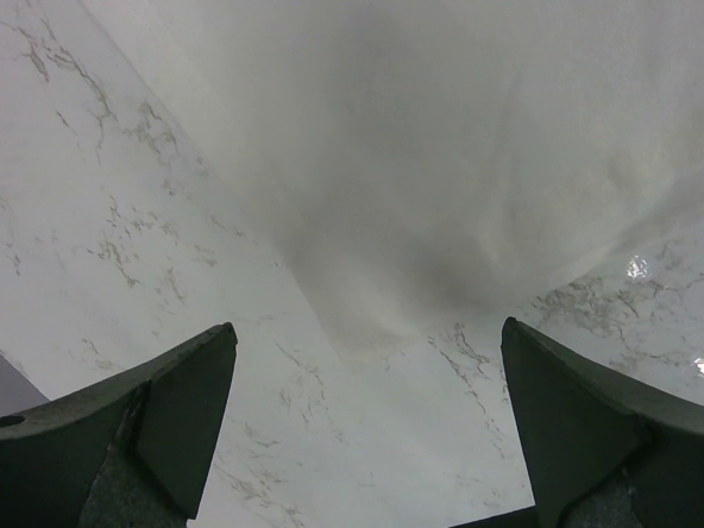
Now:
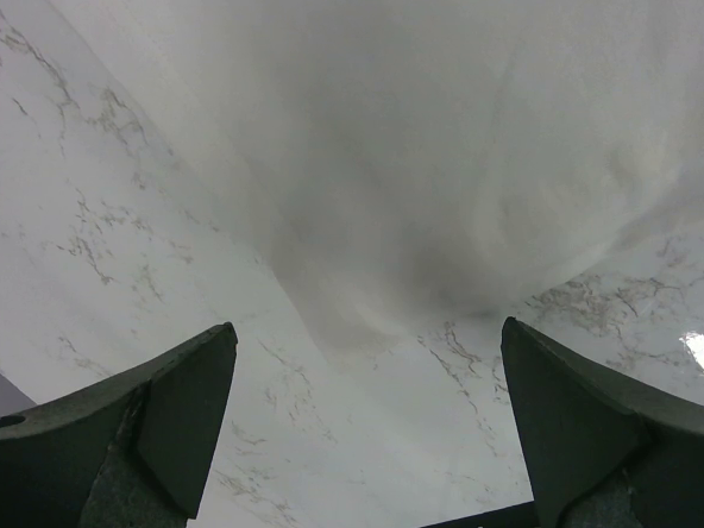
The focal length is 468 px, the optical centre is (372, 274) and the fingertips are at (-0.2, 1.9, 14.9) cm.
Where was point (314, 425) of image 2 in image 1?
[326, 427]
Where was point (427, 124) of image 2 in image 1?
[438, 133]
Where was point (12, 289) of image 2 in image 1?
[41, 292]
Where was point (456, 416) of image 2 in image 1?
[465, 418]
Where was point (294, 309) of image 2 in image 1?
[310, 310]
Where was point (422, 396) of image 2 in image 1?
[432, 397]
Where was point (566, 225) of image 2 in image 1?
[569, 229]
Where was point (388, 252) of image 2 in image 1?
[400, 255]
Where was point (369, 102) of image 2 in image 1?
[384, 112]
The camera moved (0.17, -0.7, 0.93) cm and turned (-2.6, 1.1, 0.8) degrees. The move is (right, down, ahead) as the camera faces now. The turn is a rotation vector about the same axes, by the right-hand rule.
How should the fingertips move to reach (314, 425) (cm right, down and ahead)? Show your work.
Match in image 1: (326, 427)
Lens distortion: small
Without the rotation = (326, 427) rotated by (2.6, -1.1, -0.8) degrees = (320, 405)
Shift in y = 405 - 425 = -20 px
Pixels from centre = 405 - 274 = 131 px
Depth = (focal length * move down - pixels from centre * move ahead) / shift = (468 * (-0.7) - 131 * 0.93) / (-20) = (-327.6 - 121.83) / (-20) = -449.43 / (-20) = 22.5 cm
Right of the camera = (x - centre x) * depth / focal length = (314 - 372) * 22.5 / 468 = -2.8 cm
Down from the camera = (y - centre y) * depth / focal length = (425 - 274) * 22.5 / 468 = 7.3 cm
From the fingertips = (right, down, depth) - fingertips = (-2.8, 7.3, 22.5) - (-0.2, 1.9, 14.9) = (-2.6, 5.4, 7.6) cm
If I closed now, would that point be between the fingertips? no
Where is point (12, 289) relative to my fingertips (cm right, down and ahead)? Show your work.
Match in image 1: (41, 292)
Lens distortion: small
Without the rotation = (41, 292) rotated by (2.6, -1.1, -0.8) degrees = (28, 276)
Shift in x = 28 - 12 = 16 px
Pixels from centre = 28 - 372 = -344 px
Depth = (focal length * move right - pixels from centre * move ahead) / shift = (468 * 0.17 - (-344) * 0.93) / 16 = (79.56 - (-319.92)) / 16 = 399.48 / 16 = 25.0 cm
Right of the camera: about -19.5 cm
Down from the camera: about 0.8 cm
From the fingertips = (right, down, depth) - fingertips = (-19.5, 0.8, 25.0) - (-0.2, 1.9, 14.9) = (-19.3, -1.1, 10.1) cm
If I closed now, would that point be between the fingertips? no
